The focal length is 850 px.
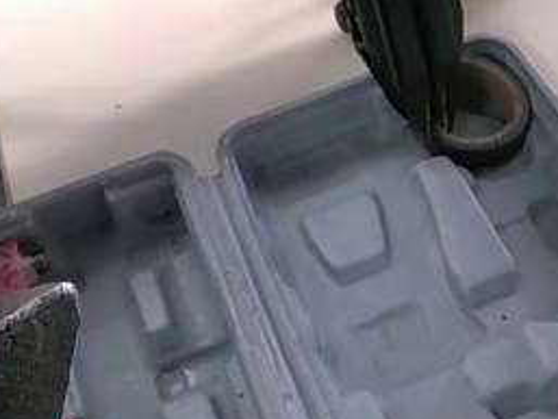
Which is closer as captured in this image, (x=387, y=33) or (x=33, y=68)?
(x=387, y=33)

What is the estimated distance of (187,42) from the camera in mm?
376

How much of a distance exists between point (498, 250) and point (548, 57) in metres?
0.101

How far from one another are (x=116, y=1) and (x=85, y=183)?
127mm

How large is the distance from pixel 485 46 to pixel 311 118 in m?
0.072

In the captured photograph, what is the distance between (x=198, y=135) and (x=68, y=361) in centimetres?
24.6

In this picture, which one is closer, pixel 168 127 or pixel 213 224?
pixel 213 224

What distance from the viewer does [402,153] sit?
311 millimetres

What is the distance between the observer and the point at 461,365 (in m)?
0.259

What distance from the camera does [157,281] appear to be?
0.296 meters

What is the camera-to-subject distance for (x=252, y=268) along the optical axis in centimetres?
28.2

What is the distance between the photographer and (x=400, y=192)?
0.302m

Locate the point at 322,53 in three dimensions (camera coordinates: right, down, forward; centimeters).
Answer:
(1.8, -6.5, 35.6)

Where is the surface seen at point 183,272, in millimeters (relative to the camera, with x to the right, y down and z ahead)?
(-33, 22, 295)

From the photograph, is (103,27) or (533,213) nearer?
(533,213)

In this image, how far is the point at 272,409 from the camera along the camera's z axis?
0.250 m

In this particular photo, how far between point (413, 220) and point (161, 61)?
0.141 metres

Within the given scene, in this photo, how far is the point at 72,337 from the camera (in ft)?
0.334

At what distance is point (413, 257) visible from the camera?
286 millimetres

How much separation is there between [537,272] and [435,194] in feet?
0.141

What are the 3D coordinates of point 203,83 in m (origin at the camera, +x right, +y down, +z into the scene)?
(-0.032, -0.053, 0.358)
